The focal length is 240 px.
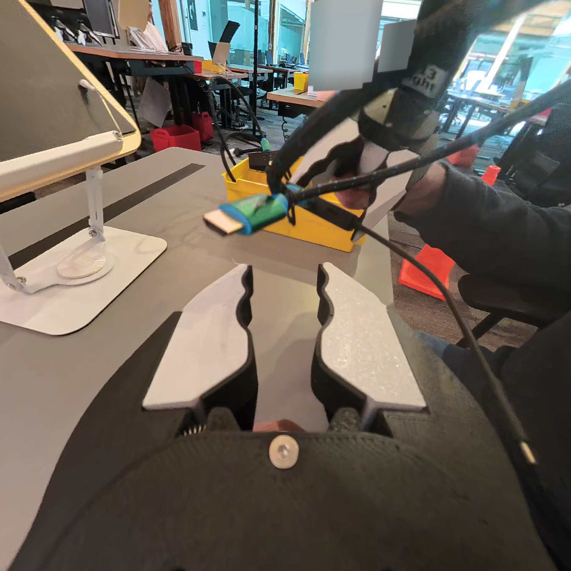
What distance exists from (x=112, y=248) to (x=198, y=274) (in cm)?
16.8

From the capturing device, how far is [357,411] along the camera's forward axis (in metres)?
0.064

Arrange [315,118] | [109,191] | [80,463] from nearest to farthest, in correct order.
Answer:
[80,463], [315,118], [109,191]

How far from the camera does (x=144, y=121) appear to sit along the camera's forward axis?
11.517ft

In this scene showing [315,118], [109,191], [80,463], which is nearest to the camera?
[80,463]

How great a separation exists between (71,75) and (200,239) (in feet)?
0.896

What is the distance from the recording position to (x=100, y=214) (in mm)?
394

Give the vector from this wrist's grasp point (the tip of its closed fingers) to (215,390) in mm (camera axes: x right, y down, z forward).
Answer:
(-19, 39, -78)

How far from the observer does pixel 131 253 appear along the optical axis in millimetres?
418

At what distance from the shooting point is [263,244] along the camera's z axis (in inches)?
19.08

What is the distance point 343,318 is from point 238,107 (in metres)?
5.129

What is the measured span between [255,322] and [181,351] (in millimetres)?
270

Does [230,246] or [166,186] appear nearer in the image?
[230,246]

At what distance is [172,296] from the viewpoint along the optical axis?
14.28 inches

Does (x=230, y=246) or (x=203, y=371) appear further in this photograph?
(x=230, y=246)

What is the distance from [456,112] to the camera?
4655mm

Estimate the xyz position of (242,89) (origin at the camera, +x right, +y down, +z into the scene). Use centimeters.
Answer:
(-67.7, -308.5, 377.4)

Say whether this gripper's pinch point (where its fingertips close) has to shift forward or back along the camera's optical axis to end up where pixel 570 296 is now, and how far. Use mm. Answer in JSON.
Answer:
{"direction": "forward", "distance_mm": 201}

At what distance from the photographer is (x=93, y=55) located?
1.733 m

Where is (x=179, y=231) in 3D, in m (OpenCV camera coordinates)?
(-0.215, -0.109, 0.485)

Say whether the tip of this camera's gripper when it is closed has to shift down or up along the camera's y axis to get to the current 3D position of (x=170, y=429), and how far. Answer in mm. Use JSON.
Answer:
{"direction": "down", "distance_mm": 44}

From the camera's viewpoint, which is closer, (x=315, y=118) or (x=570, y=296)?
(x=315, y=118)

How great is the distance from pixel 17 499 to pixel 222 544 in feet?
0.948

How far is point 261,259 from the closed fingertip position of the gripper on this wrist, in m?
0.311

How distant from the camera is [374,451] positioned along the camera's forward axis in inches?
1.93

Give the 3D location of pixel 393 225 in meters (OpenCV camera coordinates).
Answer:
(0.956, -0.528, 2.112)

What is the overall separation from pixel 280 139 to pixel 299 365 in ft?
13.770
